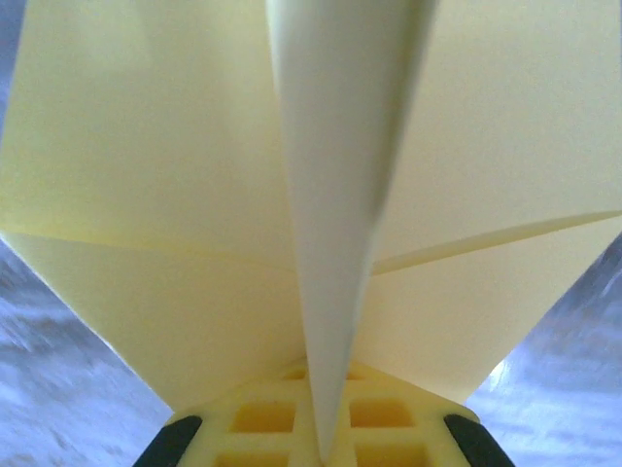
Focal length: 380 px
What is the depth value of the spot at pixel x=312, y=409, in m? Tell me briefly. The spot at pixel x=312, y=409 sits 0.065 m from the camera.
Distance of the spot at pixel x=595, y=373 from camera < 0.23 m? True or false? True
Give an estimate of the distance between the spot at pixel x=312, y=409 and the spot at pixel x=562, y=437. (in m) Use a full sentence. The spot at pixel x=312, y=409 and the spot at pixel x=562, y=437 sit about 0.168 m from each other.
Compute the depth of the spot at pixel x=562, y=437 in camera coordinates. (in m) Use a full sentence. The camera is separated from the spot at pixel x=562, y=437 by 0.172 m.
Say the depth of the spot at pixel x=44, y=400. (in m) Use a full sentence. The range from the camera to the spot at pixel x=44, y=400 is 0.154 m.
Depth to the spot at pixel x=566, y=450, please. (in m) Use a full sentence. Seen from the camera, the spot at pixel x=566, y=450 lies at a depth of 0.174 m.
